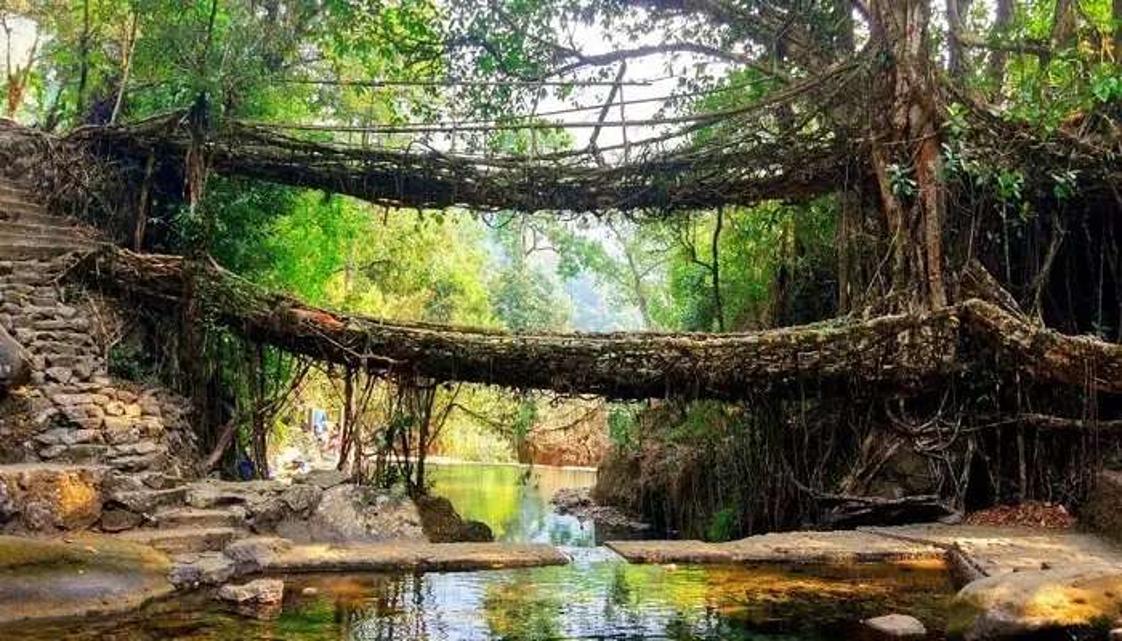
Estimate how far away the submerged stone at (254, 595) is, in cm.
572.7
